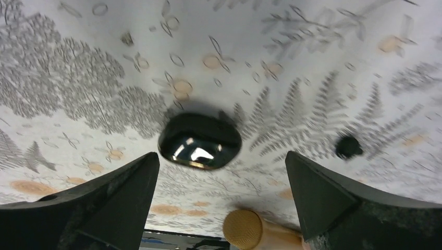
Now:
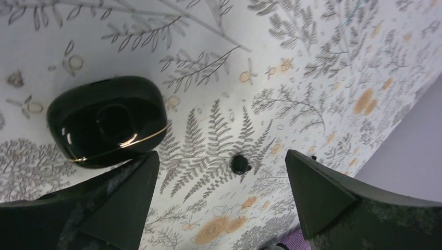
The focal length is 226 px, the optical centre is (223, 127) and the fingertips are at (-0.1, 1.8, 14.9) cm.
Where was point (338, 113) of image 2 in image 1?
out of view
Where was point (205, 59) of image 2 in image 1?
[328, 17]
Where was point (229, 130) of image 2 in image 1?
[345, 109]
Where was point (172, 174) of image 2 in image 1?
[264, 137]
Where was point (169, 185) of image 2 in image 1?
[259, 146]
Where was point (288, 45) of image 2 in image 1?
out of view
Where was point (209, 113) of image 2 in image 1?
[320, 86]
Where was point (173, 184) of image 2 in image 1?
[263, 146]
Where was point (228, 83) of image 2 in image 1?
[358, 52]
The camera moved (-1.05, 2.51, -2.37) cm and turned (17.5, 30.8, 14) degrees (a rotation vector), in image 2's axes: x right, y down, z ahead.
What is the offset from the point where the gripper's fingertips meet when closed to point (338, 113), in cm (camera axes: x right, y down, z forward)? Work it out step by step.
Same point in image 1: out of view, so can't triangulate
Depth by eye ~ 28.8 cm
Right of the camera = (x - centre x) * depth / focal length = (338 - 223) * 28.8 / 226 = 14.7 cm
Down from the camera = (y - centre y) * depth / focal length = (113 - 127) * 28.8 / 226 = -1.8 cm
From the fingertips = (right, down, depth) - fingertips = (14.7, -1.8, 28.8) - (-0.1, 1.8, 14.9) = (14.8, -3.6, 13.9) cm
Would closing now pinch that exact spot? no
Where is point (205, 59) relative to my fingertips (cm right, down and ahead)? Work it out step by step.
Same point in image 1: (328, 17)
Lens distortion: small
With the camera's turn undone = (328, 17) rotated by (-17.5, -30.8, -14) degrees = (180, 94)
Shift in y = 94 - 59 = 35 px
Pixels from centre = 94 - 127 = -33 px
Depth = (focal length * move down - pixels from centre * move ahead) / shift = (226 * 2.51 - (-33) * (-2.37)) / 35 = (567.26 - 78.21) / 35 = 489.05 / 35 = 14.0 cm
Right of the camera = (x - centre x) * depth / focal length = (205 - 223) * 14.0 / 226 = -1.1 cm
Down from the camera = (y - centre y) * depth / focal length = (59 - 127) * 14.0 / 226 = -4.2 cm
From the fingertips = (right, down, depth) - fingertips = (-1.1, -4.2, 14.0) - (-0.1, 1.8, 14.9) = (-1.0, -6.0, -0.9) cm
Would closing now pinch that exact spot? no
